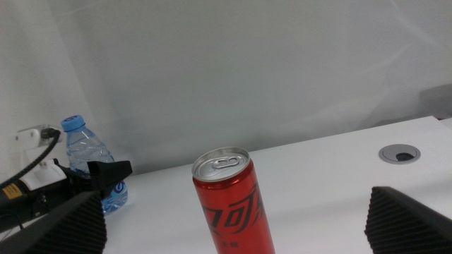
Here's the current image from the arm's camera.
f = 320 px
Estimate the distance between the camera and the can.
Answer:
26.0 cm
